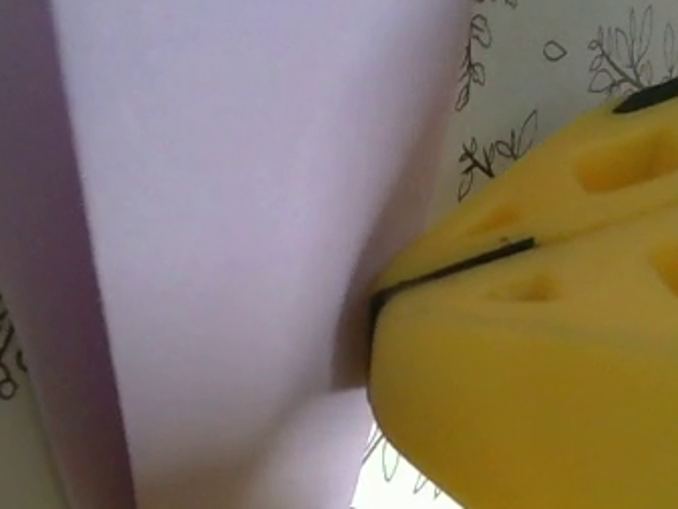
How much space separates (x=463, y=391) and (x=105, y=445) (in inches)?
1.21

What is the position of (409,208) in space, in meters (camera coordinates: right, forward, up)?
(0.007, 0.082, 0.005)

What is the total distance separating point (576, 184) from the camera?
0.254ft

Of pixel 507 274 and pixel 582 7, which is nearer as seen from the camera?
pixel 507 274

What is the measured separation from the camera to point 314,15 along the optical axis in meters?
0.062

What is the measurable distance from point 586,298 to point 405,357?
0.056 feet

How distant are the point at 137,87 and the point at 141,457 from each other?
1.25 inches

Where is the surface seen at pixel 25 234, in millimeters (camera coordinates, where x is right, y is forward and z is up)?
(-22, 55, 1)

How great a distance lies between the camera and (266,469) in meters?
0.077

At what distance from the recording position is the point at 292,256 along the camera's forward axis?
69 millimetres

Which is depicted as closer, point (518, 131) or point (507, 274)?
point (507, 274)

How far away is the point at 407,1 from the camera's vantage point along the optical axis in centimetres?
7.1

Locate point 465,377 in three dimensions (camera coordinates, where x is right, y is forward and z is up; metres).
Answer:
(0.011, 0.066, -0.010)

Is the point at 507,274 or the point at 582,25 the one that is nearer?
the point at 507,274

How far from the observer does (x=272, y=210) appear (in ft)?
0.215

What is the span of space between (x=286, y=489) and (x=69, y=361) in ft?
0.102

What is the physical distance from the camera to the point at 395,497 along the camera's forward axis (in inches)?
4.04

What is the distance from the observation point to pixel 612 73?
0.400 feet

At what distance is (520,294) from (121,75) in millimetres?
36

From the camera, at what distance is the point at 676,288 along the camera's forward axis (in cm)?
6.6

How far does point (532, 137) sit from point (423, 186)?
1.21 inches
